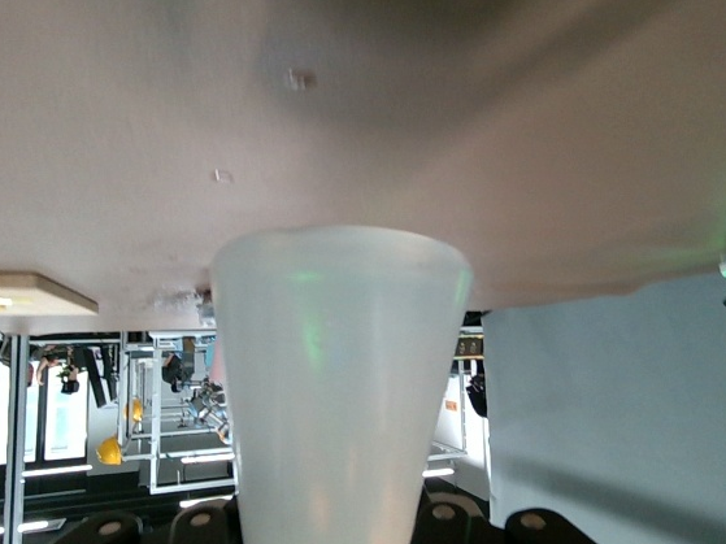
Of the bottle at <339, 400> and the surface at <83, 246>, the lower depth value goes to the bottle at <339, 400>.
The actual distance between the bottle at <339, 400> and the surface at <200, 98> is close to 0.11m.
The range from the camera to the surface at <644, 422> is 1.45m.
